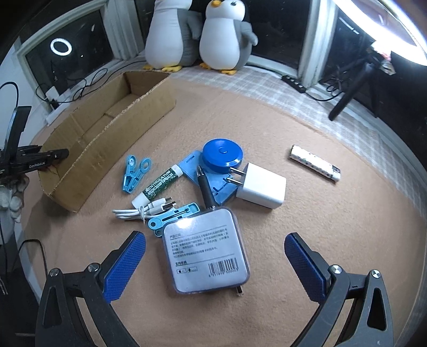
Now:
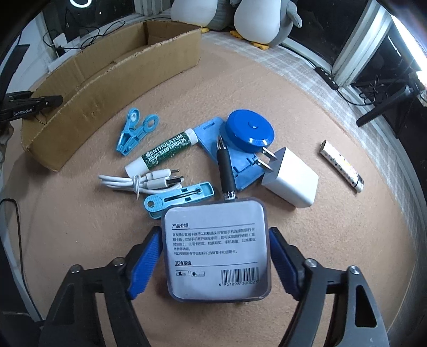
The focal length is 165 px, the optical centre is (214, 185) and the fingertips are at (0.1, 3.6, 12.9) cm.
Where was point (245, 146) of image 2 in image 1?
[219, 169]
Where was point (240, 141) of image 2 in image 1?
[214, 166]
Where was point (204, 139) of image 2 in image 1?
[188, 170]
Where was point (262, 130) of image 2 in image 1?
[232, 153]
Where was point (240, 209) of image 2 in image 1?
[214, 216]
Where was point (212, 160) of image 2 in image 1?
[195, 186]
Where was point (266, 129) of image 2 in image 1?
[235, 151]
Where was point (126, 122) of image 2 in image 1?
[126, 167]
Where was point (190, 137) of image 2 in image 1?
[176, 171]
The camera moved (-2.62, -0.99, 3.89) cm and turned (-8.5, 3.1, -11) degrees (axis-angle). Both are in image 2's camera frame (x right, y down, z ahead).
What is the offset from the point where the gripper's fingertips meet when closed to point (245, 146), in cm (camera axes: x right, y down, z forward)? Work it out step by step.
Same point in image 1: (219, 169)
Lens distortion: small
Without the rotation = (219, 169) rotated by (8.5, -3.1, 11) degrees = (216, 144)
Shift in x = 216 − 245 = -29 px
Pixels from centre = 216 − 214 = 2 px
Depth = (focal length × move right − pixels from centre × move ahead) / shift = (165 × (-2.62) − 2 × 3.89) / (-29) = (-432.3 − 7.78) / (-29) = -440.08 / (-29) = 15.2 cm
Right of the camera = (x − centre x) × depth / focal length = (245 − 214) × 15.2 / 165 = 2.9 cm
Down from the camera = (y − centre y) × depth / focal length = (146 − 185) × 15.2 / 165 = -3.6 cm
Offset = (right, down, depth) − fingertips = (2.9, -3.6, 15.2) − (0.1, 3.6, 12.9) = (2.8, -7.2, 2.3) cm
Between the fingers? no
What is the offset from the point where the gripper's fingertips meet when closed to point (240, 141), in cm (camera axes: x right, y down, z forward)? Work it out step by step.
Same point in image 1: (214, 166)
Lens distortion: small
Without the rotation = (214, 166) rotated by (8.5, -3.1, 11) degrees = (211, 140)
Shift in x = 211 − 240 = -29 px
Pixels from centre = 211 − 214 = -3 px
Depth = (focal length × move right − pixels from centre × move ahead) / shift = (165 × (-2.62) − (-3) × 3.89) / (-29) = (-432.3 − (-11.67)) / (-29) = -420.63 / (-29) = 14.5 cm
Right of the camera ≈ 2.4 cm
Down from the camera ≈ -4.0 cm
Offset = (right, down, depth) − fingertips = (2.4, -4.0, 14.5) − (0.1, 3.6, 12.9) = (2.3, -7.6, 1.6) cm
Between the fingers? no
